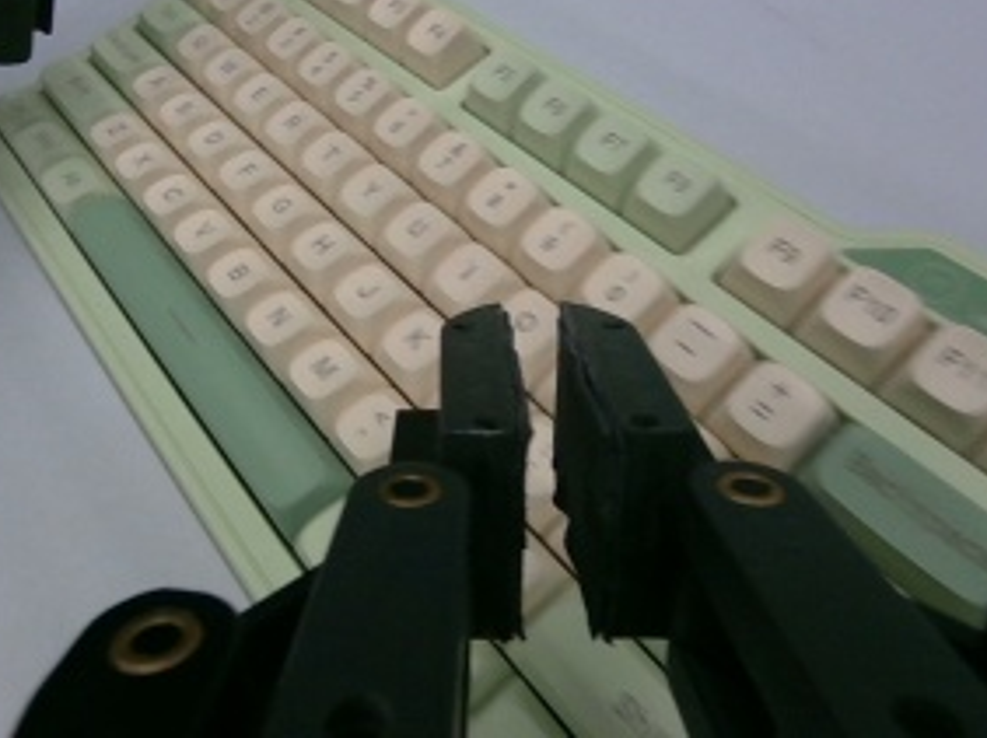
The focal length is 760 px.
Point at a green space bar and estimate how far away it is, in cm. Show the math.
Location: (257, 424)
Endpoints: (171, 381), (236, 333)
Size in pixels = sqrt((236 - 171)**2 + (381 - 333)**2) = 81 px
True size ~ 1.8 cm
Distance = focal length * true size / size in pixels = 760 * 1.8 / 81 = 16.9 cm
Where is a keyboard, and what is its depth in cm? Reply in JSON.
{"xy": [309, 169], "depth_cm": 20.0}
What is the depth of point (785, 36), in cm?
24.4
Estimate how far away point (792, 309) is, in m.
0.150
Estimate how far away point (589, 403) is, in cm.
8.1
